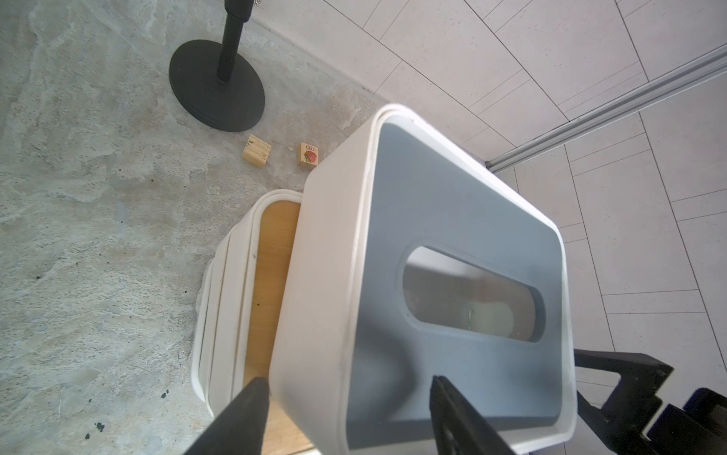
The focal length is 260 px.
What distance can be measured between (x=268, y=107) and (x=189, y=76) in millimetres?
98

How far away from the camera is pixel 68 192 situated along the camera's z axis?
0.23 metres

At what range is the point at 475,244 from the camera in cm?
12.6

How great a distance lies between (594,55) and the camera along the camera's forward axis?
507mm

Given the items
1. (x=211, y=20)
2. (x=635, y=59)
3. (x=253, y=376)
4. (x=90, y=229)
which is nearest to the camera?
(x=253, y=376)

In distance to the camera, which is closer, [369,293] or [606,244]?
[369,293]

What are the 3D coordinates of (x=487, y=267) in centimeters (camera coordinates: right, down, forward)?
(6.0, 1.9, 12.9)

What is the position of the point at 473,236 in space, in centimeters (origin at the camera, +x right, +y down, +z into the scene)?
(5.2, 0.4, 12.6)

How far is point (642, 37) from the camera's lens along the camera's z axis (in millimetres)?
480

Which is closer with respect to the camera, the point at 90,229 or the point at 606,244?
the point at 90,229

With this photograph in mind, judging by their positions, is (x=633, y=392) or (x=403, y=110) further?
(x=633, y=392)

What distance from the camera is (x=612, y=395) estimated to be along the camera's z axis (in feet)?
0.65

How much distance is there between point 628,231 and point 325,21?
718 millimetres

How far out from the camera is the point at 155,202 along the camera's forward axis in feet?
0.87

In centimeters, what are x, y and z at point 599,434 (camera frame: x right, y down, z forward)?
(17.6, 14.4, 19.5)

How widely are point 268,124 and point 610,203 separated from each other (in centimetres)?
73.0

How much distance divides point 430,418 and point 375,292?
0.05 metres

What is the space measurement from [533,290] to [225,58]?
37.1cm

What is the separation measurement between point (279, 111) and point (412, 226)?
35.8 cm

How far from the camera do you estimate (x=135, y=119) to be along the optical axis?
0.27m

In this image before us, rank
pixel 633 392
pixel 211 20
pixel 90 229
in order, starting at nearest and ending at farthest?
pixel 633 392
pixel 90 229
pixel 211 20

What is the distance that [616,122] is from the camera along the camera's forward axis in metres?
0.62

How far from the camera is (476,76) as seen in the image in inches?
21.15
